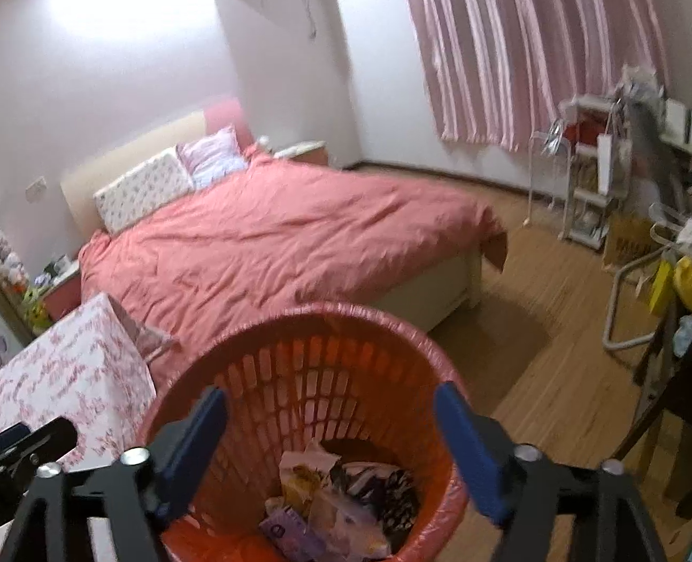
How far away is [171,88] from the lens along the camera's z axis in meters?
1.851

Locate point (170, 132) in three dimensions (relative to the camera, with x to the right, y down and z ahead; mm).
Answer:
(-1227, -1079, 1926)

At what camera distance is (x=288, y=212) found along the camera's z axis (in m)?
1.244

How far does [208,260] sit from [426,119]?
6.928 feet

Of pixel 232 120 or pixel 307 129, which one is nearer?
pixel 232 120

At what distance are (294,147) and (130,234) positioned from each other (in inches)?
59.66

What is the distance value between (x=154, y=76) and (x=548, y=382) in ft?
9.330

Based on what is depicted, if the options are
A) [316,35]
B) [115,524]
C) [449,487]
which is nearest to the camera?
[115,524]

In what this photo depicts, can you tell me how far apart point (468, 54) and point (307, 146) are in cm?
144.5

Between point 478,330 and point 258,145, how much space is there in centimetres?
206.5

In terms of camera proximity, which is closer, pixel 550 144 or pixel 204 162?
pixel 550 144

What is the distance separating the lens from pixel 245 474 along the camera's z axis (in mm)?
311

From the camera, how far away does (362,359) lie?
0.322 m

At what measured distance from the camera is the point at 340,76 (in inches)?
105.31

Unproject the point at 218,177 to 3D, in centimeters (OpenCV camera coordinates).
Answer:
(-85.0, -71.2, 202.9)

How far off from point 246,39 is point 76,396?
278.1 centimetres

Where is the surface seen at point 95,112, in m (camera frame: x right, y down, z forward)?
(-1.699, -1.210, 1.557)

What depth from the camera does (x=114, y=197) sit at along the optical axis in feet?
5.588

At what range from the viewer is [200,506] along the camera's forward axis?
21.9cm

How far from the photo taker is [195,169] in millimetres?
2005

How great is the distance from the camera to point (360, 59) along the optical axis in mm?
2464

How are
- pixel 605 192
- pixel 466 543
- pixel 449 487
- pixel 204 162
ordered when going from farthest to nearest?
pixel 204 162, pixel 605 192, pixel 466 543, pixel 449 487

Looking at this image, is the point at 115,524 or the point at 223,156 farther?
the point at 223,156
